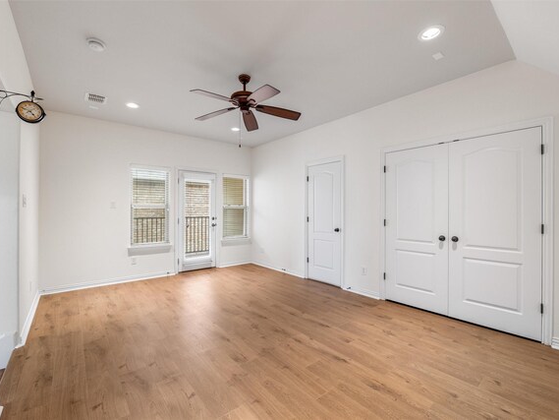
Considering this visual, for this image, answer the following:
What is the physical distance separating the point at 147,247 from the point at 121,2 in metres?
4.12

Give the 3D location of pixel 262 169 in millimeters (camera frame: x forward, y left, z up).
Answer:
(6340, 408, 964)

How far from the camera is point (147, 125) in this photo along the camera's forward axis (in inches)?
195

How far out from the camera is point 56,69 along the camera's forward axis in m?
2.94

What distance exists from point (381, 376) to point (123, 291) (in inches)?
160

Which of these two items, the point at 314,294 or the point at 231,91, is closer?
the point at 231,91

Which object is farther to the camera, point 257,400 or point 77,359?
point 77,359

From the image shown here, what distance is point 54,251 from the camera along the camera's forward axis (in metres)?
4.23

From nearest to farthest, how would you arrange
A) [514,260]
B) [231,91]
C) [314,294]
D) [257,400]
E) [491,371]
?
[257,400] < [491,371] < [514,260] < [231,91] < [314,294]

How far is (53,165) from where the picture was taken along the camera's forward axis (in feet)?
13.9

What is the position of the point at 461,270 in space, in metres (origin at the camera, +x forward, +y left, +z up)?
(3.25, -2.19, -0.72)

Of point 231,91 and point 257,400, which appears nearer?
point 257,400

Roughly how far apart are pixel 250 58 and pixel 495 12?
6.91ft

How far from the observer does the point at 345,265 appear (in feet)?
14.9

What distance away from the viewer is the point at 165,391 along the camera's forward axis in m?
1.95

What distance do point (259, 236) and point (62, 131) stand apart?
4.23 m

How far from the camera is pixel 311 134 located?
5136mm

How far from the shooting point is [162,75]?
311 centimetres

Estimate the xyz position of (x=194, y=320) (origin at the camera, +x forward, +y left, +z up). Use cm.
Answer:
(323, 105, -135)

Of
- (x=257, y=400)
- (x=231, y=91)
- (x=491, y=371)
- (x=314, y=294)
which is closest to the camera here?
(x=257, y=400)

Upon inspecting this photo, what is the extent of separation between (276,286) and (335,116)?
308 cm

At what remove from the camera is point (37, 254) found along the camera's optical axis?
400cm

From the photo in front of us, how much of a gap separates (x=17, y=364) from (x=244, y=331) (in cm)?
200
